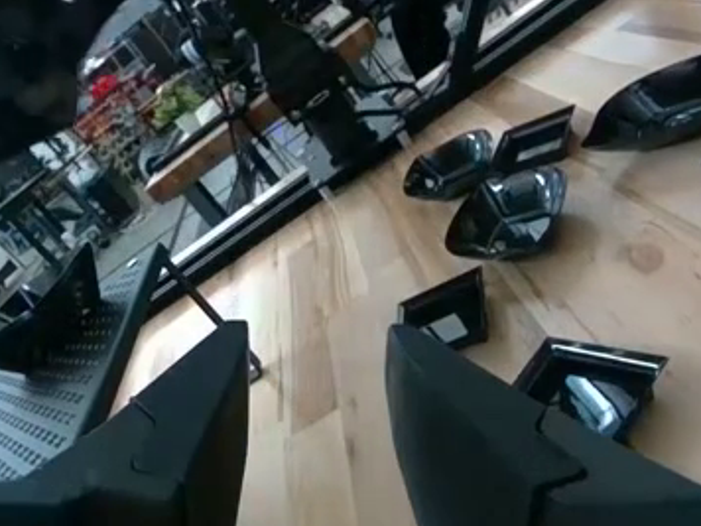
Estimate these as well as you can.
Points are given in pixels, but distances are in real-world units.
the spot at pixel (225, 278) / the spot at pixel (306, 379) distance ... 0.323 metres
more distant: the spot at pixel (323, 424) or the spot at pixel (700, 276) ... the spot at pixel (323, 424)
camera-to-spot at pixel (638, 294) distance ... 0.352 metres
